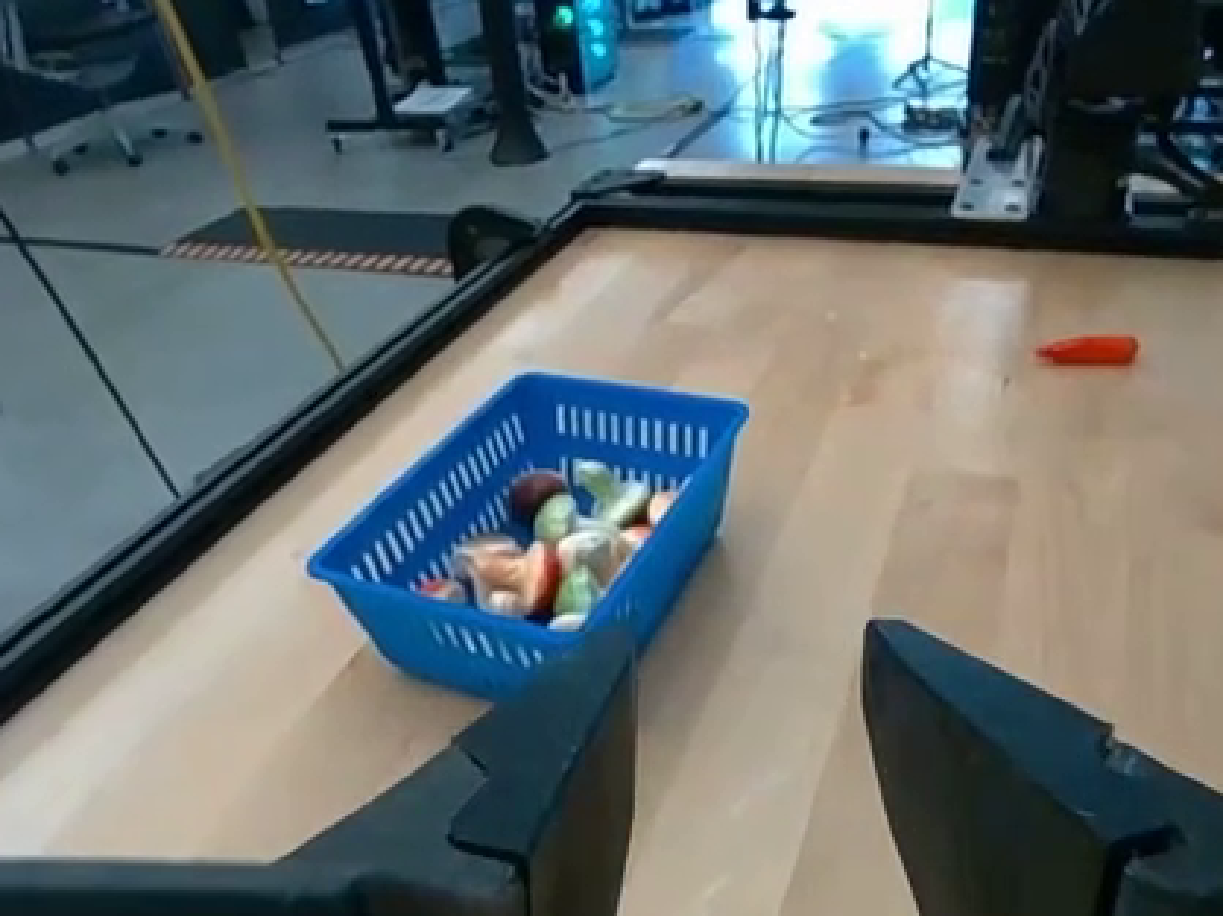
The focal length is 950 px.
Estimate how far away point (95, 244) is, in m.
3.459
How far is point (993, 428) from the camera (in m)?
0.468
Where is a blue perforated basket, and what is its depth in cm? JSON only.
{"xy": [554, 419], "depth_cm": 43.3}
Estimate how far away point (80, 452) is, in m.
2.236
